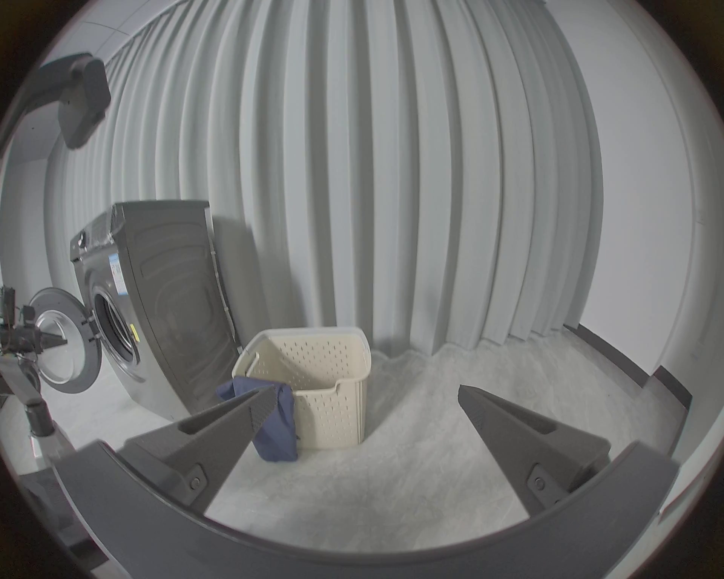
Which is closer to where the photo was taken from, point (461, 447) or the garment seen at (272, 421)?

garment seen at (272, 421)

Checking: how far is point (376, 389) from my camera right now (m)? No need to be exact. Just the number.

0.82

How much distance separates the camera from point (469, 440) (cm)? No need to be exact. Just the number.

54

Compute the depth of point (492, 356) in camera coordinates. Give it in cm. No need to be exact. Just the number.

96

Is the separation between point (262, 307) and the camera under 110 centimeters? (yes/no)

Yes

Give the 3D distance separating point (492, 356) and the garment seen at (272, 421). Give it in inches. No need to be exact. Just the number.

44

